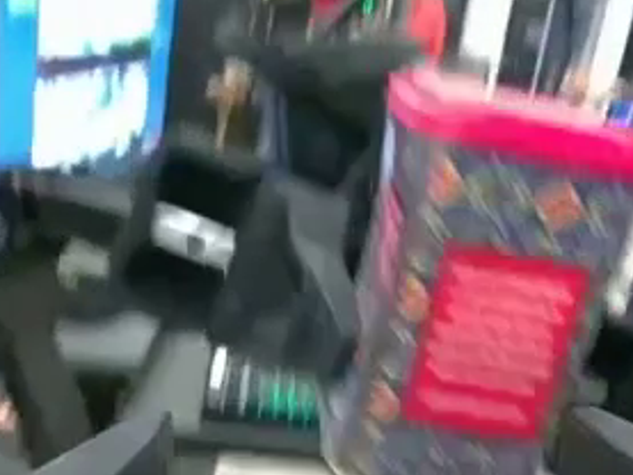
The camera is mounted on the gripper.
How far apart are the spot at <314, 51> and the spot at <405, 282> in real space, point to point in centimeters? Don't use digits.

Twenty centimetres

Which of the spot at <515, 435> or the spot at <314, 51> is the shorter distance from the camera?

The spot at <515, 435>

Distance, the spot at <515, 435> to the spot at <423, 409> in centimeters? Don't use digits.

Two centimetres

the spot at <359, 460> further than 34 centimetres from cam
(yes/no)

No

